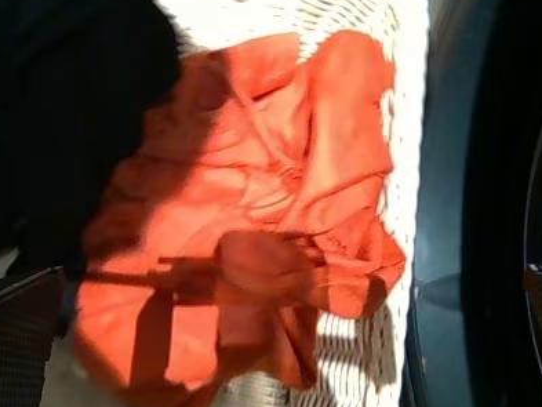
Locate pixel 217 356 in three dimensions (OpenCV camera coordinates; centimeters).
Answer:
(-2.6, 7.4, 25.9)

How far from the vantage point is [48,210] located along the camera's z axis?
25.1cm

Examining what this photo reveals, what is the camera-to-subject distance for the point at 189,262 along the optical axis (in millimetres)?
264

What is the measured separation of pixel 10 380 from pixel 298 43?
0.830 feet

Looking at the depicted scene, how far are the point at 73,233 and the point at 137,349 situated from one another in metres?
0.066

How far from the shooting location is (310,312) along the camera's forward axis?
0.271 metres

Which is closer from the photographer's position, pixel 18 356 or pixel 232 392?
pixel 18 356

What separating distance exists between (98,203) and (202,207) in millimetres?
53

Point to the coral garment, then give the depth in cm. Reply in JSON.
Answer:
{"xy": [253, 239], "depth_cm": 26.4}

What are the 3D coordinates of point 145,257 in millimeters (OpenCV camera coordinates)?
(-62, 27, 264)

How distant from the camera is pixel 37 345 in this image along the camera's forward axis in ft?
0.312

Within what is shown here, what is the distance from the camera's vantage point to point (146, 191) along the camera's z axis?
0.274 m

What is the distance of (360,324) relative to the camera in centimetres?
26.9

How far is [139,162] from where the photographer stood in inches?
10.96

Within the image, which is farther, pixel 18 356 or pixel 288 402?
pixel 288 402

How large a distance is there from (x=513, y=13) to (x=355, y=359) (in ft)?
0.582

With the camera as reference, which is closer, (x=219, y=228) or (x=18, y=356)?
(x=18, y=356)

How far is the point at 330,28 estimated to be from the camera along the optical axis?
31.4cm
